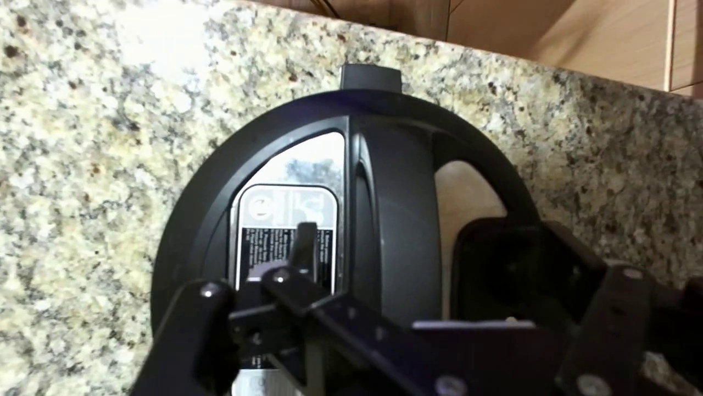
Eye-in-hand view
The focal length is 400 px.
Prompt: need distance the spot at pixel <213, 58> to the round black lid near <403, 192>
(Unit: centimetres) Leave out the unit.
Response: 14.8

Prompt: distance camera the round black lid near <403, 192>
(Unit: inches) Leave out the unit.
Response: 6.6

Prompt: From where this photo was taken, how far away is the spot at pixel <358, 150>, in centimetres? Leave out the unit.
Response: 18.9

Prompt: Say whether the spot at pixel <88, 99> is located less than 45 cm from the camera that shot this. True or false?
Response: true

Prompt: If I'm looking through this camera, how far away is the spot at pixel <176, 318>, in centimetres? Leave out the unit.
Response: 9.9

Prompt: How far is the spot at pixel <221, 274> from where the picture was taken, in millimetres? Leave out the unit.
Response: 192

